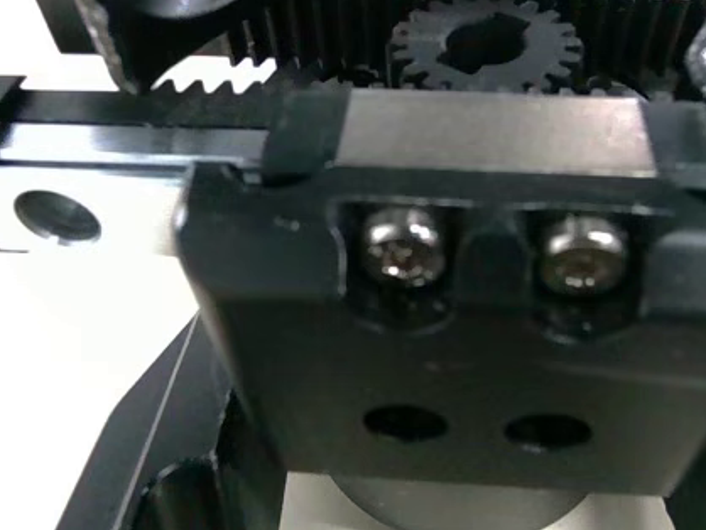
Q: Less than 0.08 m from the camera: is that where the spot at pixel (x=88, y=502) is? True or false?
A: true
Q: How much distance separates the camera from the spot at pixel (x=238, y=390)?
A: 0.051 m
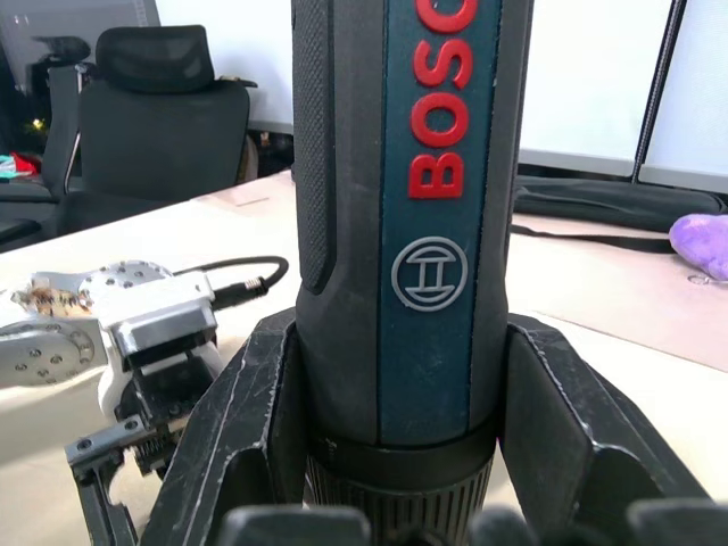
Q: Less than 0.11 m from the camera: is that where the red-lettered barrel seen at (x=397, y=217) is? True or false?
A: true
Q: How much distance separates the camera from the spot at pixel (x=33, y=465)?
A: 0.269 m
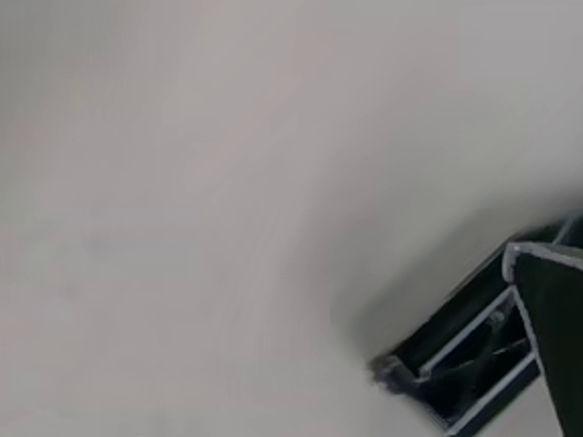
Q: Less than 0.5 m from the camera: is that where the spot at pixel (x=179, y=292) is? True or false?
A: true
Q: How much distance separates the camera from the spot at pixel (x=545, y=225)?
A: 0.194 m
